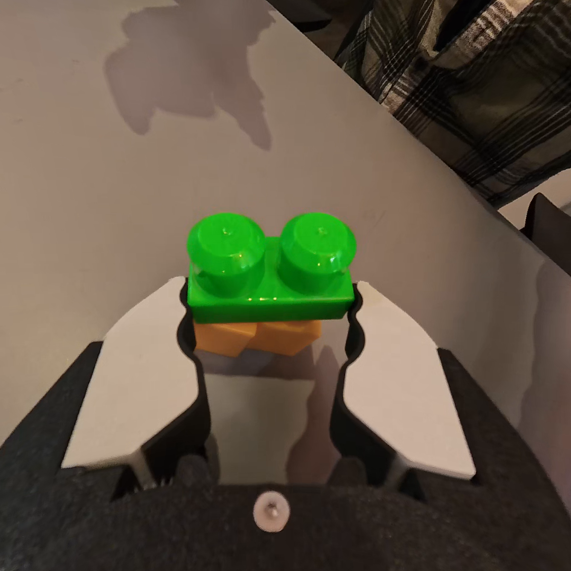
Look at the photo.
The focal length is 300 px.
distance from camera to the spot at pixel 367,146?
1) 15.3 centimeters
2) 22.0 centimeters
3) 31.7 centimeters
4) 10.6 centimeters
3)
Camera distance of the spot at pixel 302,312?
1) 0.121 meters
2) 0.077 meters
1)
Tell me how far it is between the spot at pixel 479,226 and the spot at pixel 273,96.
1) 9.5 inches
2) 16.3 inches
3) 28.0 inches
1)
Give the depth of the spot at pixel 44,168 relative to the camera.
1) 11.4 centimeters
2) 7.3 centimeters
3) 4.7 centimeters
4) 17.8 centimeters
4)
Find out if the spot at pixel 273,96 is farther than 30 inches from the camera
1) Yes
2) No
2)
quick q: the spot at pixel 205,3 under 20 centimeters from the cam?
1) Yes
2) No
2)
